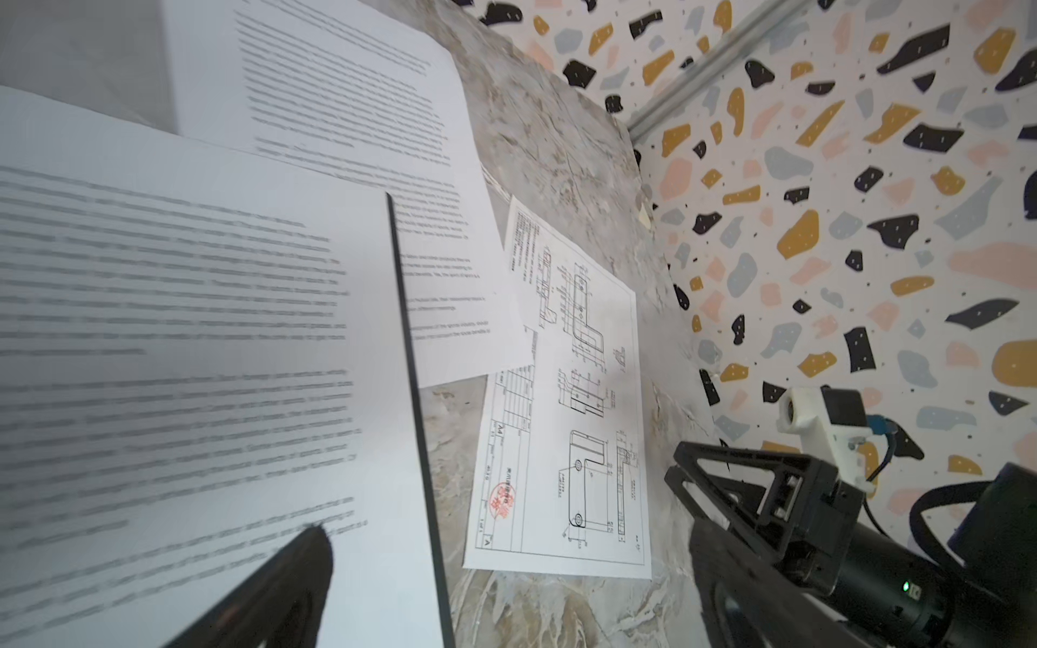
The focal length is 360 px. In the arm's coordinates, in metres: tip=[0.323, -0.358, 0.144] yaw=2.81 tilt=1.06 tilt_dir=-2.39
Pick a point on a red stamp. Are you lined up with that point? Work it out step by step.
Red stamp: pixel (502, 498)
Where the gripper would land if it went straight down: (345, 534)
Error right in the picture ≈ 0.103 m
Error up in the picture ≈ 0.017 m
Picture right, in the arm's axes = (cos(yaw), sin(yaw)) = (cos(2.81), sin(2.81)) = (-0.946, 0.326)
Picture up, in the arm's axes = (-sin(yaw), cos(yaw)) = (-0.326, -0.946)
Move = error right × picture right + error up × picture up = 0.103 × (-0.946, 0.326) + 0.017 × (-0.326, -0.946) = (-0.103, 0.017) m
Goal = tip + move = (0.323, -0.358) + (-0.103, 0.017) = (0.220, -0.341) m
Length of the move = √((-0.103)² + 0.017²) = 0.104 m
Lined up (within 0.02 m)? 0.104 ≥ 0.02, so no
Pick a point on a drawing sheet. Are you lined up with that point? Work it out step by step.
Drawing sheet: pixel (559, 495)
Where the gripper would land if it went straight down: (345, 534)
Error right in the picture ≈ 0.161 m
Error up in the picture ≈ 0.020 m
Picture right, in the arm's axes = (cos(yaw), sin(yaw)) = (cos(2.81), sin(2.81)) = (-0.946, 0.326)
Picture up, in the arm's axes = (-sin(yaw), cos(yaw)) = (-0.326, -0.946)
Move = error right × picture right + error up × picture up = 0.161 × (-0.946, 0.326) + 0.020 × (-0.326, -0.946) = (-0.159, 0.034) m
Goal = tip + move = (0.323, -0.358) + (-0.159, 0.034) = (0.164, -0.324) m
Length of the move = √((-0.159)² + 0.034²) = 0.163 m
Lined up (within 0.02 m)? 0.163 ≥ 0.02, so no
